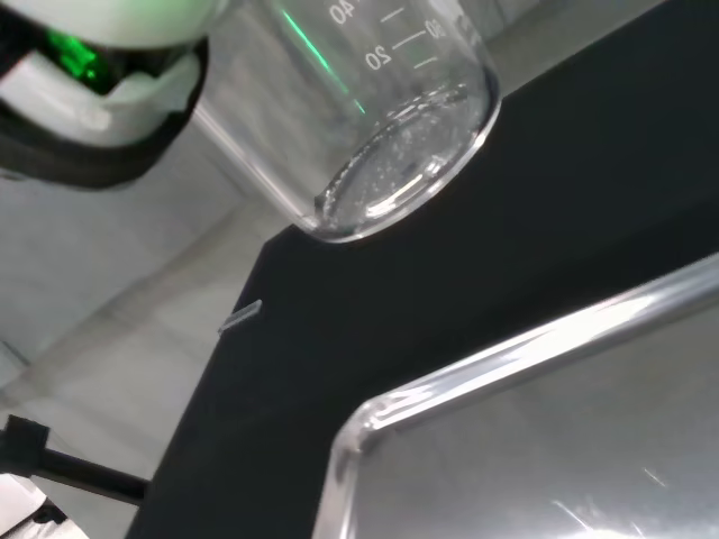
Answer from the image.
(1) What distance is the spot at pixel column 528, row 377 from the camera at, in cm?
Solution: 21.1 cm.
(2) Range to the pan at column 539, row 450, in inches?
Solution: 7.4 in.
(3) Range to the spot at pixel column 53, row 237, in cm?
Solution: 101.3 cm.
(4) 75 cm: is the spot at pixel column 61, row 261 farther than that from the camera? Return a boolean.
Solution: True
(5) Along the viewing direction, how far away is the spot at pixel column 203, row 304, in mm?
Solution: 1086 mm.
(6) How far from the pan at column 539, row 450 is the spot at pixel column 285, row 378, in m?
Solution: 0.304 m.
